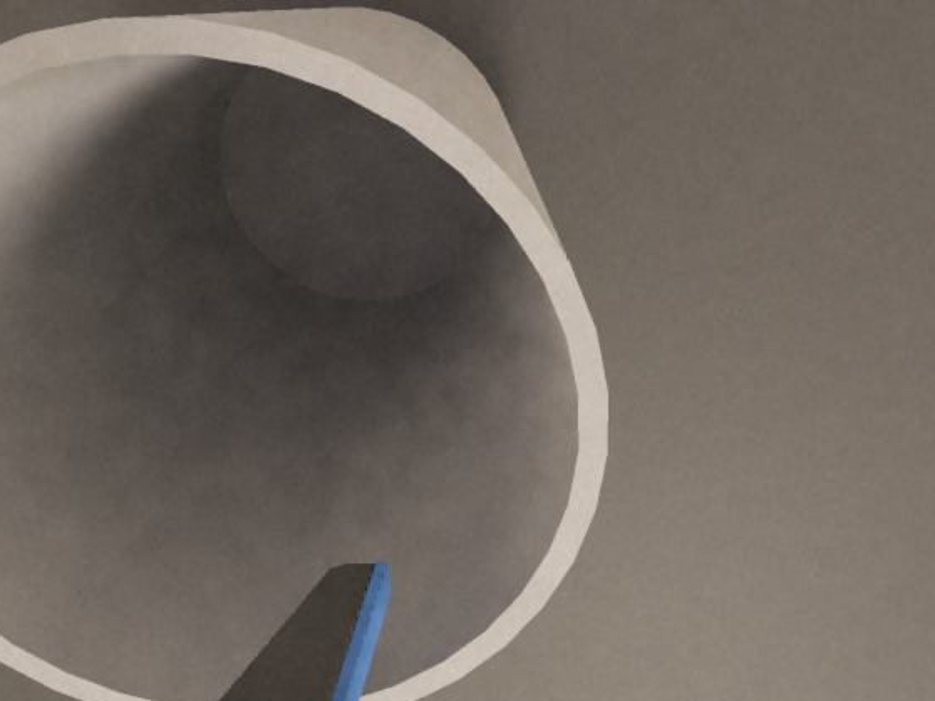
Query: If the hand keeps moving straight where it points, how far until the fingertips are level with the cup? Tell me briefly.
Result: Close to 6.2 centimeters.
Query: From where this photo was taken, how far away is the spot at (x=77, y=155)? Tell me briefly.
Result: It's 14.4 centimeters away.
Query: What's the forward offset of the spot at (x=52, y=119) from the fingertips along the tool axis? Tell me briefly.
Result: The spot at (x=52, y=119) is 2.2 centimeters ahead.
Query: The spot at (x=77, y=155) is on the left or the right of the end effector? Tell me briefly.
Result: Left, judging by the image.
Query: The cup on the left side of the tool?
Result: Yes.
